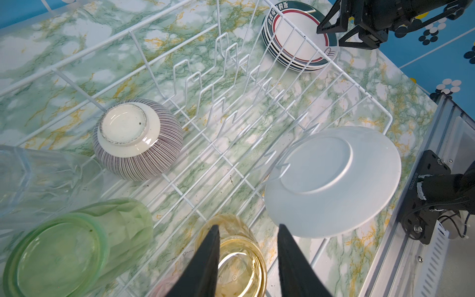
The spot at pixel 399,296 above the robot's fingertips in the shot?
No.
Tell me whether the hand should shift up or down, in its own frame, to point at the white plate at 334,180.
Down.
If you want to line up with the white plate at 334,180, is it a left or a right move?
Right.
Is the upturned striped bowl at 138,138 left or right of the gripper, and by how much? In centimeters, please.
12.8 cm left.
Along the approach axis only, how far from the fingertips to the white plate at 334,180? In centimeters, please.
8.1 cm.
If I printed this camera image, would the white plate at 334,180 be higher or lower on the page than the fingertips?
Higher.
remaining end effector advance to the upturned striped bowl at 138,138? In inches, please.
4.6 in.
